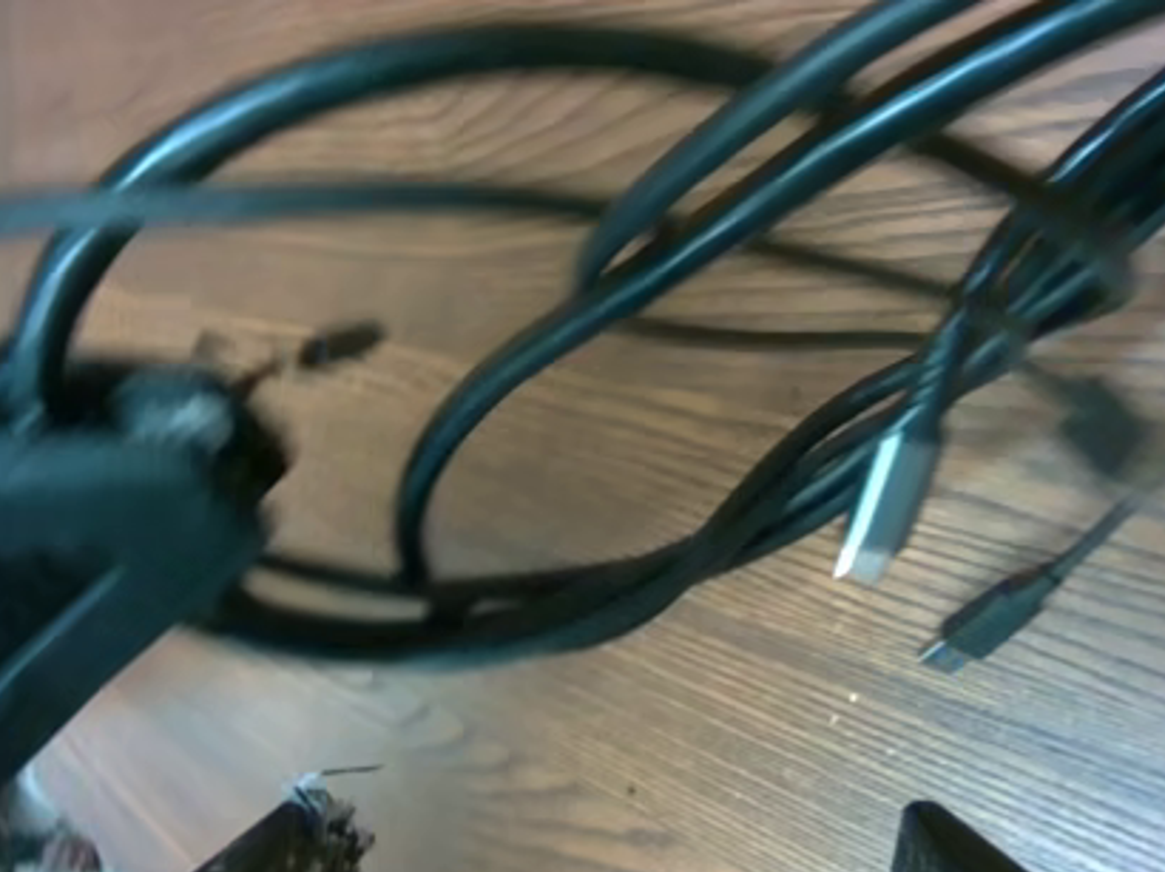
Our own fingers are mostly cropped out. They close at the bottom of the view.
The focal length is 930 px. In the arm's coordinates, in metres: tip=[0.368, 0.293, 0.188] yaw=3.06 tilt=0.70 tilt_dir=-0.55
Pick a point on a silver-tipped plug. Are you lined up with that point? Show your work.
Silver-tipped plug: pixel (907, 455)
Where the gripper would land, going straight down: (1072, 560)
Gap right in the image ~ 0.000 m
Gap up in the image ~ 0.035 m
Image right, in the arm's axes = (cos(yaw), sin(yaw)) = (cos(3.06), sin(3.06)) = (-0.997, 0.082)
Image up, in the arm's axes = (-sin(yaw), cos(yaw)) = (-0.082, -0.997)
Move = gap right * image right + gap up * image up = 0.000 * (-0.997, 0.082) + 0.035 * (-0.082, -0.997) = (-0.003, -0.035) m
Goal = tip + move = (0.368, 0.293) + (-0.003, -0.035) = (0.365, 0.258) m
Length of the move = sqrt((-0.003)**2 + (-0.035)**2) = 0.035 m
Lined up (within 0.02 m)? 0.035 >= 0.02, so no
